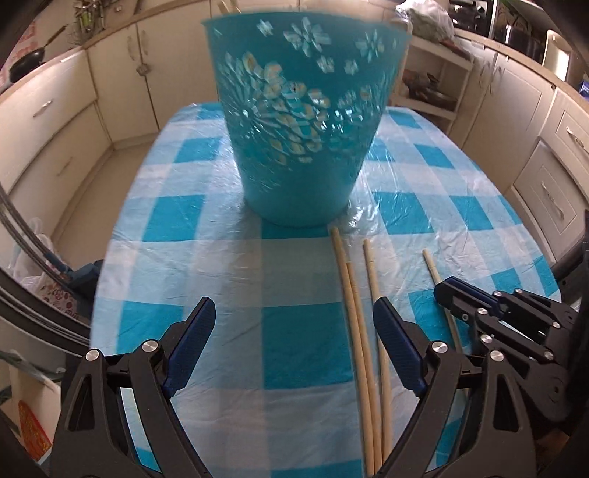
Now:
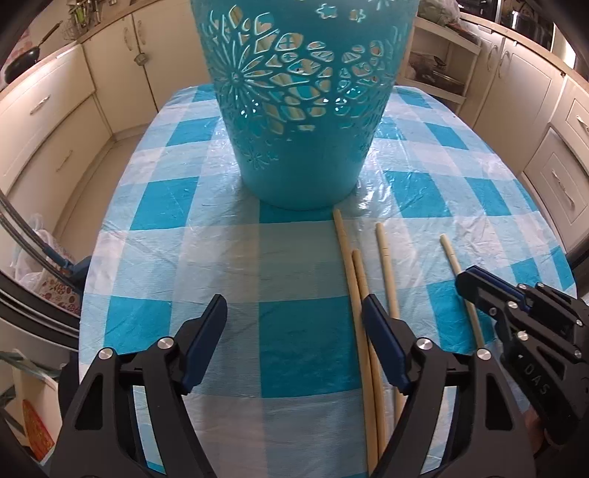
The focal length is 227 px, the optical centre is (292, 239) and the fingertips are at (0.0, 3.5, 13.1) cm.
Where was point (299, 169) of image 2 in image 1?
[298, 193]
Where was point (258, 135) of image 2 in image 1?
[264, 164]
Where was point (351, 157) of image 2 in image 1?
[342, 182]
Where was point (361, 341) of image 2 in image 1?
[355, 341]
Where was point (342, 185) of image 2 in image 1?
[335, 205]
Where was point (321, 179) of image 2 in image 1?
[317, 201]
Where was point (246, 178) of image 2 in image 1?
[249, 198]
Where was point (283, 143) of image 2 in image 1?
[285, 172]
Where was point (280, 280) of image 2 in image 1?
[281, 288]
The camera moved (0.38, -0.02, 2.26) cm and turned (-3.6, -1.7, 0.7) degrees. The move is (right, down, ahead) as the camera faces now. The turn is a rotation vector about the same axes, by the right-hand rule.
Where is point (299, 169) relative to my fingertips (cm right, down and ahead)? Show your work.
In image 1: (298, 193)
Lens distortion: small
With the camera's turn undone = (298, 193) rotated by (3.6, 1.7, -0.7) degrees = (304, 178)
Disparity in y = 178 - 169 = 9 px, too small to triangulate
Depth ≈ 12.9 cm
Right of the camera = (x - centre x) * depth / focal length = (299 - 292) * 12.9 / 227 = 0.4 cm
Down from the camera = (y - centre y) * depth / focal length = (169 - 239) * 12.9 / 227 = -4.0 cm
From the fingertips = (right, down, depth) - fingertips = (0.4, -4.0, 12.9) - (0.0, 3.5, 13.1) = (0.4, -7.5, -0.2) cm
Would closing now pinch that exact spot? no
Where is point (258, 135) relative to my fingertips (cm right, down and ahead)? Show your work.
In image 1: (264, 164)
Lens distortion: too large to triangulate
Depth ≈ 11.1 cm
Right of the camera ≈ -1.8 cm
Down from the camera ≈ -5.6 cm
From the fingertips = (right, down, depth) - fingertips = (-1.8, -5.6, 11.1) - (0.0, 3.5, 13.1) = (-1.8, -9.1, -2.0) cm
Would closing now pinch that exact spot? no
